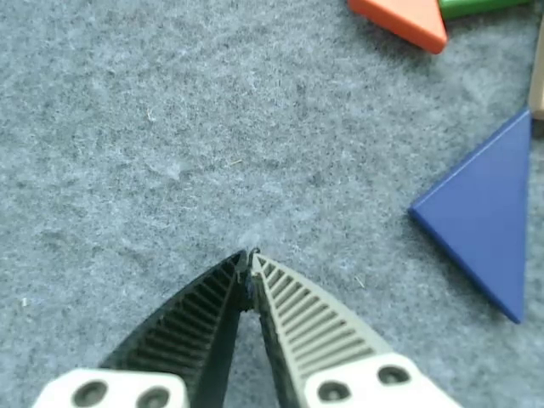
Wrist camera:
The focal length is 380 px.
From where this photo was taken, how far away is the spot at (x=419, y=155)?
5.1 in

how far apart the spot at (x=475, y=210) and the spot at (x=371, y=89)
2.0 in

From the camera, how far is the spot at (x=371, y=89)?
5.2 in

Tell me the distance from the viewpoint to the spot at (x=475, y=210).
4.6 in

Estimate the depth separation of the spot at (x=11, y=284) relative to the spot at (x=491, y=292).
1.1 in

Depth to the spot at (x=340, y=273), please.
5.1 in

